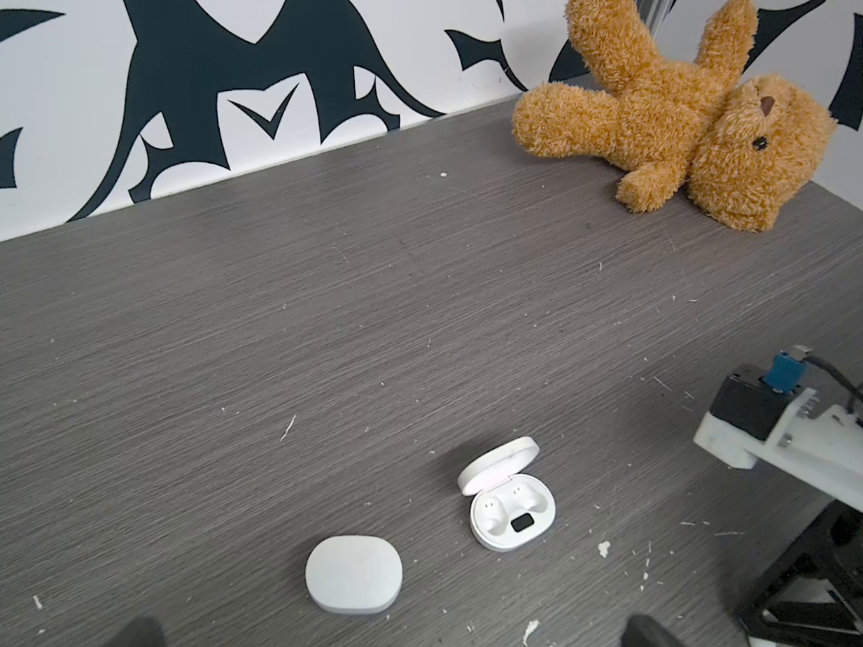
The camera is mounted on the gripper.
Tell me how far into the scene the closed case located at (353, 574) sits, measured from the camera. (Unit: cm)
28.7 centimeters.
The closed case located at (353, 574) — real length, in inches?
2.4 inches.
